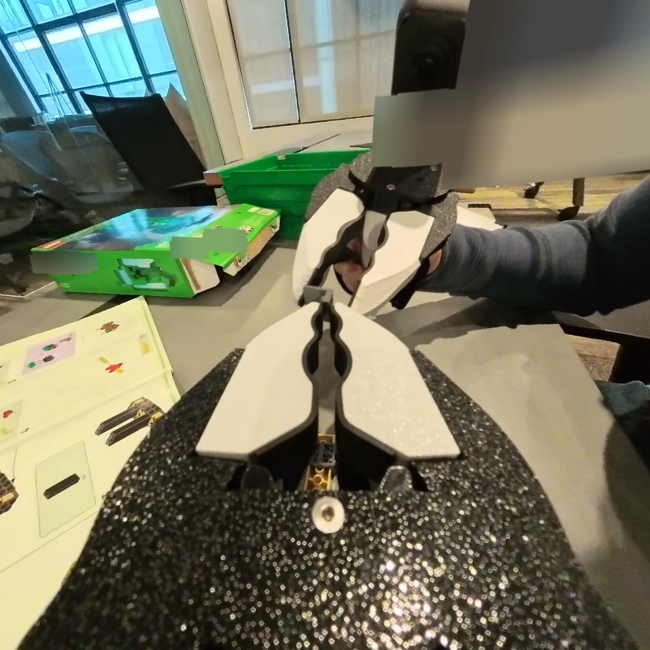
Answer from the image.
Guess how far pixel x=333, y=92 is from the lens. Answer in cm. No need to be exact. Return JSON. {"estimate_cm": 336}
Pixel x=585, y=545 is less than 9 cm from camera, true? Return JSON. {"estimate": false}
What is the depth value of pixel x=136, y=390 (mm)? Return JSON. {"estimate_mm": 253}
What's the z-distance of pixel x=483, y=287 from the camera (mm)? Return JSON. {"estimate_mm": 281}
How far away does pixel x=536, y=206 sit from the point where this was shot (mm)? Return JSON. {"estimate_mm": 2503}
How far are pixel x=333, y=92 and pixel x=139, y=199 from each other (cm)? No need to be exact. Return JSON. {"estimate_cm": 263}
